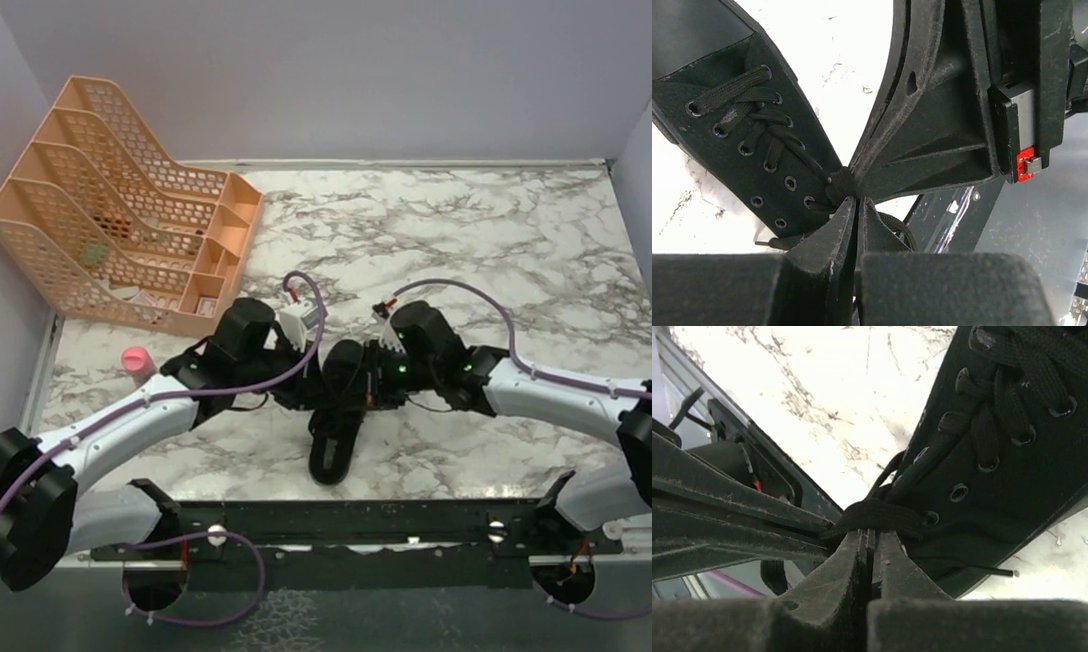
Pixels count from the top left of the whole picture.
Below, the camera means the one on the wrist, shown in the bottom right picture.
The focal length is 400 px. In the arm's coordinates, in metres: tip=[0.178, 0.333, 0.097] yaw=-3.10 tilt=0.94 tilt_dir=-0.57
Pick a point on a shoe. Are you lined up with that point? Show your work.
Shoe: pixel (1067, 413)
Spot straight below the gripper: (877, 529)
Gap right in the picture ~ 0.047 m
Gap up in the picture ~ 0.045 m
Picture right, in the arm's axes = (cos(yaw), sin(yaw)) = (cos(-3.10), sin(-3.10)) = (-0.999, -0.042)
Picture up, in the arm's axes = (-sin(yaw), cos(yaw)) = (0.042, -0.999)
Move = gap right * picture right + gap up * picture up = 0.047 * (-0.999, -0.042) + 0.045 * (0.042, -0.999) = (-0.045, -0.047) m
Goal = tip + move = (0.178, 0.333) + (-0.045, -0.047) = (0.133, 0.286) m
Distance to move = sqrt((-0.045)**2 + (-0.047)**2) = 0.065 m
Lined up (within 0.02 m)? 0.065 >= 0.02, so no
